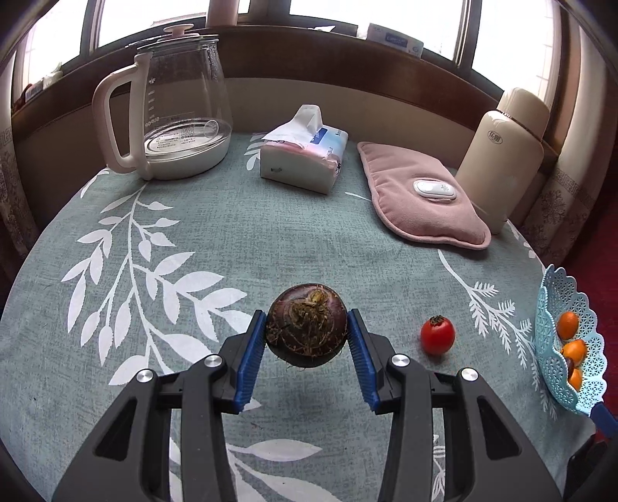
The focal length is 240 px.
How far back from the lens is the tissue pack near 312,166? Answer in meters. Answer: 0.259 m
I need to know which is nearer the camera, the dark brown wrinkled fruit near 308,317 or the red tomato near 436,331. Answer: the dark brown wrinkled fruit
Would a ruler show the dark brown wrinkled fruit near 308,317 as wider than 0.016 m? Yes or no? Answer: yes
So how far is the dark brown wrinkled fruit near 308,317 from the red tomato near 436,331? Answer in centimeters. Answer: 10.8 cm
